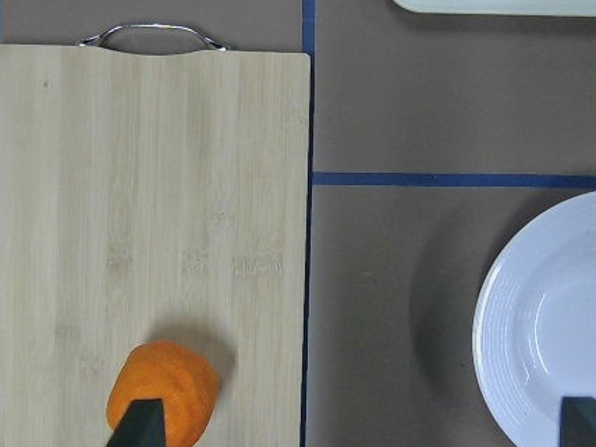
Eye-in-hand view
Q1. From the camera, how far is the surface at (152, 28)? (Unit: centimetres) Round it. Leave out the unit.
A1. 49

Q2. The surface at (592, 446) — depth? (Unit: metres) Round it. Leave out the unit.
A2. 0.13

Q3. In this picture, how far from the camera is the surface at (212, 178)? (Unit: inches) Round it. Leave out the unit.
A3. 19

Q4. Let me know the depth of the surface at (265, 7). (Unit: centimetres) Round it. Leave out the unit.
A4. 49

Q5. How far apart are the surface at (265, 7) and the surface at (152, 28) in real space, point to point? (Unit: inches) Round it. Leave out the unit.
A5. 3

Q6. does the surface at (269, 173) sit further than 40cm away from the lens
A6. Yes

